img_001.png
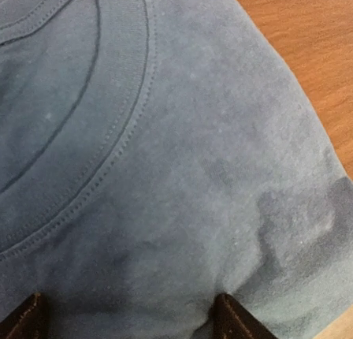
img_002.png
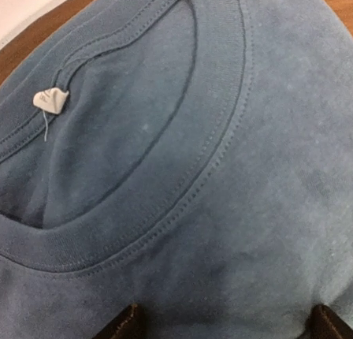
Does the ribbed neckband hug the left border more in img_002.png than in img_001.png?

no

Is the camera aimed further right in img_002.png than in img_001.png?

no

